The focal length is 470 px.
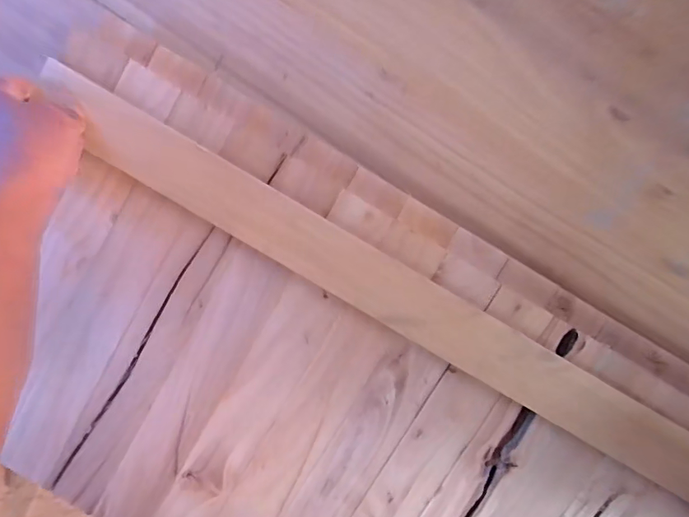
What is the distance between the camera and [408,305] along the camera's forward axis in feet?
1.43

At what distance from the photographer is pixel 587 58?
0.48 m

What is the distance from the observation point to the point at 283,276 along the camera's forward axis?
0.45 metres

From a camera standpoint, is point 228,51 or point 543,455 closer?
point 543,455

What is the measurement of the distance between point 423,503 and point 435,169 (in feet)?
1.13

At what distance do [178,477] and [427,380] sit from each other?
0.913ft

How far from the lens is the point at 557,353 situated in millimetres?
435

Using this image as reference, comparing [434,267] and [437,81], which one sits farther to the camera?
[437,81]

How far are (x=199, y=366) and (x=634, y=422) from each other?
0.42 meters

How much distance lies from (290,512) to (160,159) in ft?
1.23

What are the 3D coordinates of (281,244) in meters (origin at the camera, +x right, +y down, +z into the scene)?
(-0.058, -0.012, 0.438)

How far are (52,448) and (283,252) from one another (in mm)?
323

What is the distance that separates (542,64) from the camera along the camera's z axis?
476mm

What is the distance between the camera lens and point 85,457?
1.550ft

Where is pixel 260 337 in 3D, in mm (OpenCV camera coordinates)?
(-83, 80, 457)

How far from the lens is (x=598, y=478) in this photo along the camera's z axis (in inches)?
16.97

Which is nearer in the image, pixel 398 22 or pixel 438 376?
pixel 438 376

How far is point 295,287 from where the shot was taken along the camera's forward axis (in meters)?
0.45

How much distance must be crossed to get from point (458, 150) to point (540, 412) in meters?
0.28

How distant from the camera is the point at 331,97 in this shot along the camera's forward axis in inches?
19.46

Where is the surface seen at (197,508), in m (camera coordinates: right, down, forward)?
(-0.155, 0.263, 0.466)
